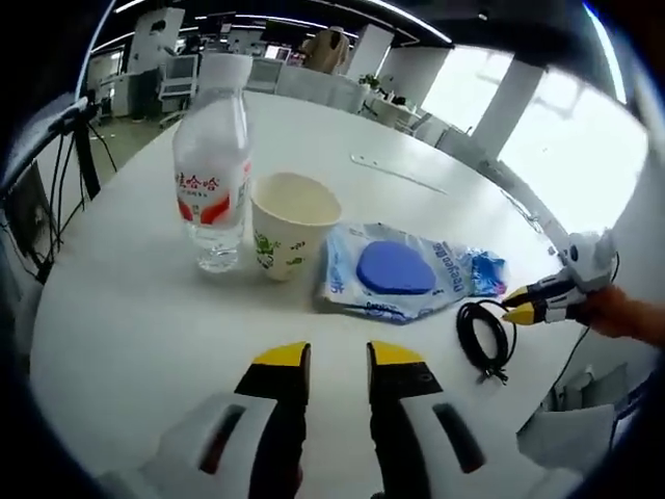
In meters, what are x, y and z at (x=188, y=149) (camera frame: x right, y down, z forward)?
(-0.089, -0.059, 0.098)

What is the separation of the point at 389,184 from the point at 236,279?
36.7 cm

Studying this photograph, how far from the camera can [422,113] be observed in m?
3.837

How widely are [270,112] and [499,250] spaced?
0.762 m

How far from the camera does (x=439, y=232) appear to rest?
38.4cm

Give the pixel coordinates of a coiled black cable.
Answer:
[482, 336]

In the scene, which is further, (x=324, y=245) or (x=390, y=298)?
(x=324, y=245)

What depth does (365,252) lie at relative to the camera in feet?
0.832

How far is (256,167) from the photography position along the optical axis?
0.324m

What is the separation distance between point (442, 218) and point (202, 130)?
0.451 meters

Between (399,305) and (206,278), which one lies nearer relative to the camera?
(206,278)

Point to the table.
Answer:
(125,312)

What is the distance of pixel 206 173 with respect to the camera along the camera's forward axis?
0.361 ft

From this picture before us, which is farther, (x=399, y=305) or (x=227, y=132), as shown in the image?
(x=399, y=305)

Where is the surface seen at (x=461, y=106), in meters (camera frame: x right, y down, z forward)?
(2.191, -2.524, 2.851)

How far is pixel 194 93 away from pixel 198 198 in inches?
111.51

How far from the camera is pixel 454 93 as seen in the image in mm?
2944

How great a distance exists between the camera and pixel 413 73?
3987 mm

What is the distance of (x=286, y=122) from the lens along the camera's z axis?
53.0 cm
